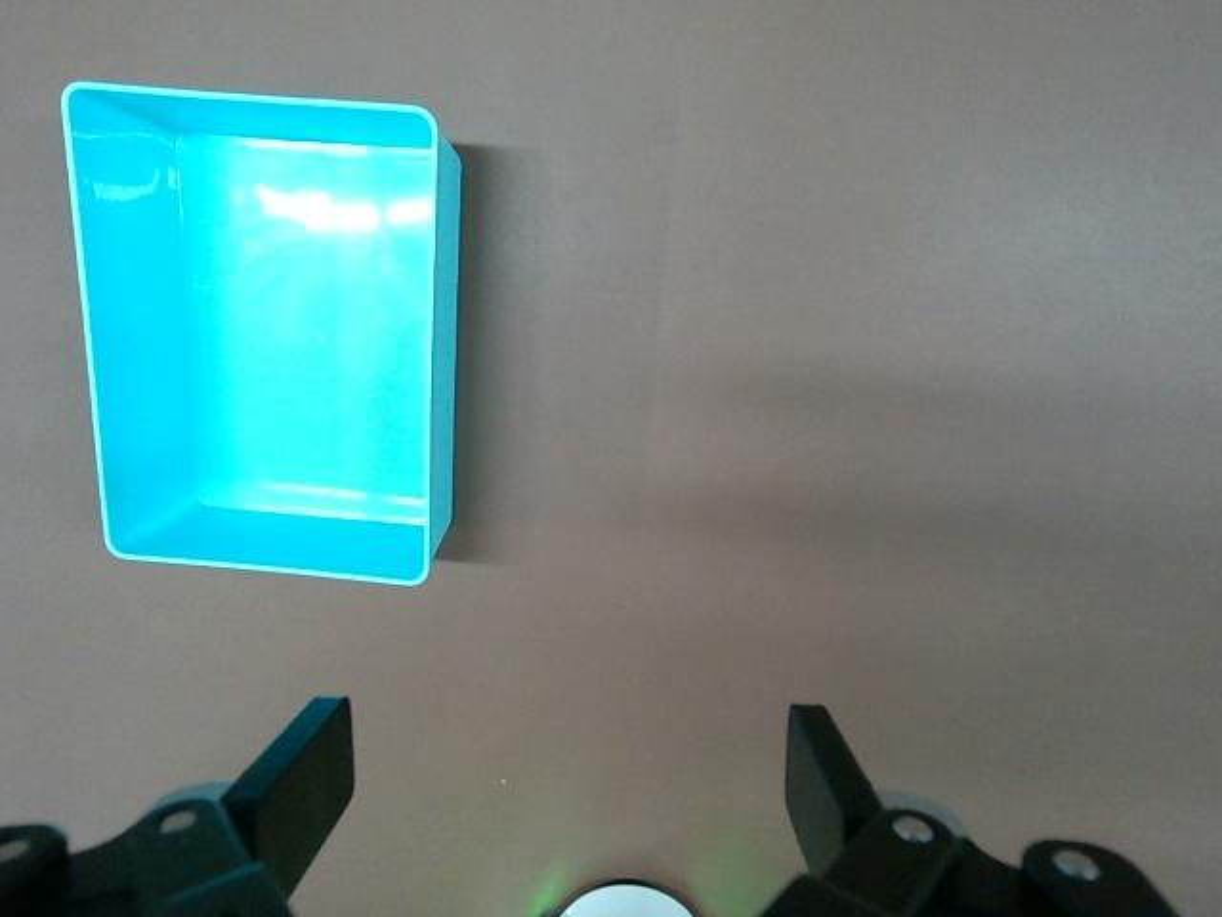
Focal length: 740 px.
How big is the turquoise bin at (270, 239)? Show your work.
Real size ≈ 32.3 cm
Edges: (251, 568), (262, 96)
Size in pixels = sqrt((262 - 251)^2 + (568 - 96)^2) = 472 px
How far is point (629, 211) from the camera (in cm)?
56.0
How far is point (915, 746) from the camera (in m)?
0.659
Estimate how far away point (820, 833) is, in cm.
12.5
